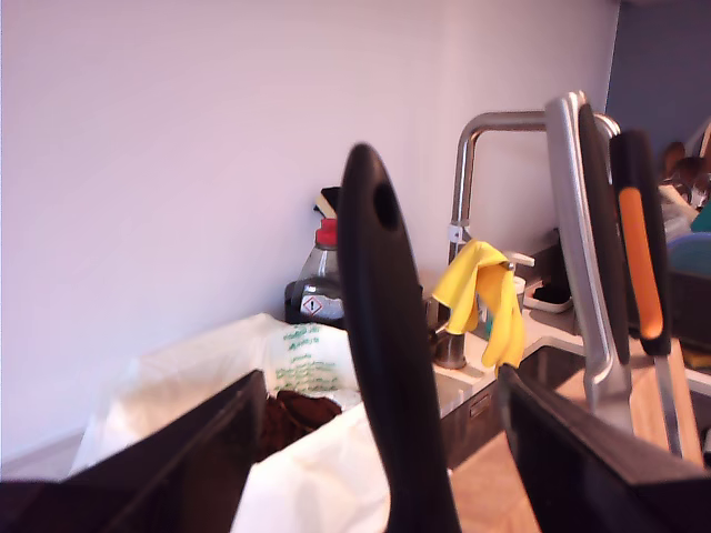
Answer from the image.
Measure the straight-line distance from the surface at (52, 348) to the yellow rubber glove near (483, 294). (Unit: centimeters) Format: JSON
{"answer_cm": 45.7}
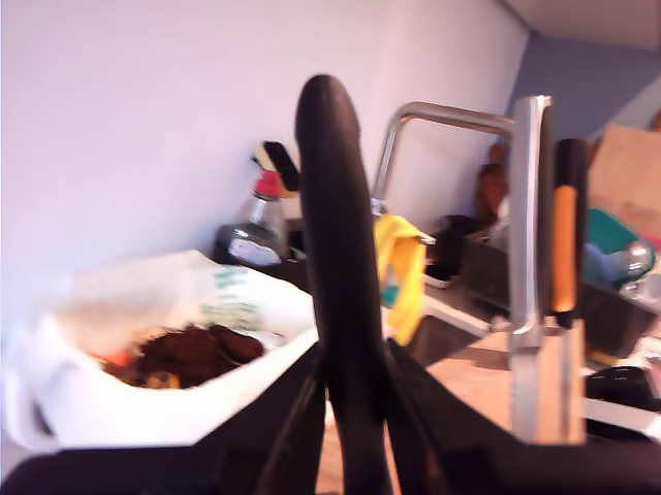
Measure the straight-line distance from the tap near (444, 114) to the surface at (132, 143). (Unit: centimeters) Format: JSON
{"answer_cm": 41.9}
